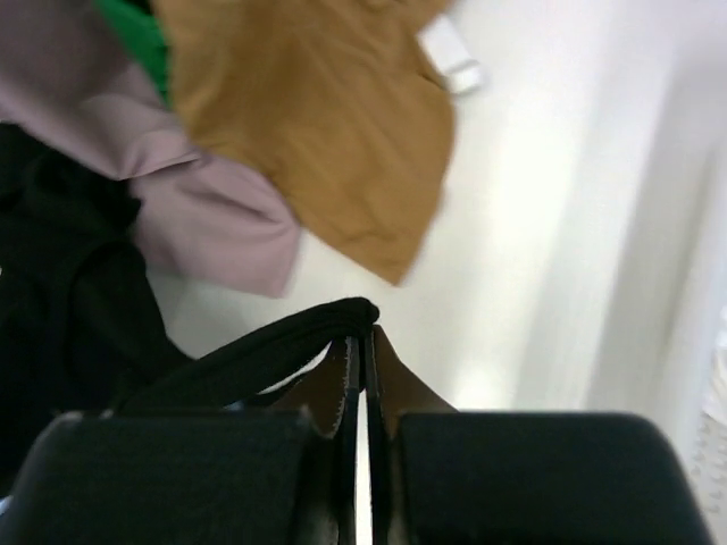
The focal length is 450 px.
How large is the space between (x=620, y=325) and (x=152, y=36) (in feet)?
1.149

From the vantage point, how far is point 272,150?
1.132 feet

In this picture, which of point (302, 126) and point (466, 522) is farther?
point (302, 126)

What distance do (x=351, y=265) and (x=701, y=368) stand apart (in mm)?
249

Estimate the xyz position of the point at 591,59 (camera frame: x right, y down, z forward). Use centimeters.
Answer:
(18.2, -17.7, 35.8)

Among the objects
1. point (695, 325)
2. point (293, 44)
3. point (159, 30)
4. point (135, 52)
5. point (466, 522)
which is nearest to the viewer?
point (466, 522)

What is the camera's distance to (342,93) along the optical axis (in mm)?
342

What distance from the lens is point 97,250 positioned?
0.307m

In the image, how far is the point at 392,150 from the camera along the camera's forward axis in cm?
33.9

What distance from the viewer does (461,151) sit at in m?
0.356

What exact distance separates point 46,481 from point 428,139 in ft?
1.136

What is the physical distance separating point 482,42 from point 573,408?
300 millimetres

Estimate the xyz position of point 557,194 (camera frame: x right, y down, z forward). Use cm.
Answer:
(14.5, -6.4, 34.1)

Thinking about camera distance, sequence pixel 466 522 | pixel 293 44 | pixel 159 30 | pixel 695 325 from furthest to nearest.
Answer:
1. pixel 293 44
2. pixel 695 325
3. pixel 159 30
4. pixel 466 522

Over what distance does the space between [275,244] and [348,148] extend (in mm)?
93

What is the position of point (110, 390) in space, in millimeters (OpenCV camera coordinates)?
(-173, 76, 296)

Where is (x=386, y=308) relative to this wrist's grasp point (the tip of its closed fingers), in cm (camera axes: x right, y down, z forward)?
(1.6, 0.4, 19.0)

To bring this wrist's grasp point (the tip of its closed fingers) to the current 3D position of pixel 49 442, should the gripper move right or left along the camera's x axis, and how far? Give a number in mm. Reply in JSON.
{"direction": "left", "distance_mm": 23}

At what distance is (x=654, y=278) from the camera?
321mm

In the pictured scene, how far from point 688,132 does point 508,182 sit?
14.2 cm

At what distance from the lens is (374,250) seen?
1.114 feet

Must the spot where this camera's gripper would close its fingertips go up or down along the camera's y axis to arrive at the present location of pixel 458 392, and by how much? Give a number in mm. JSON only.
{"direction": "down", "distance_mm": 64}

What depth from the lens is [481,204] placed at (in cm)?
34.6

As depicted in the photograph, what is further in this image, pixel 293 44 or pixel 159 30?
pixel 293 44

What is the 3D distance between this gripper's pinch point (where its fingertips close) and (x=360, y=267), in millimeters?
200

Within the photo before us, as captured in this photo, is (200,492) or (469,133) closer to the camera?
(200,492)

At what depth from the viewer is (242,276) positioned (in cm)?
35.0
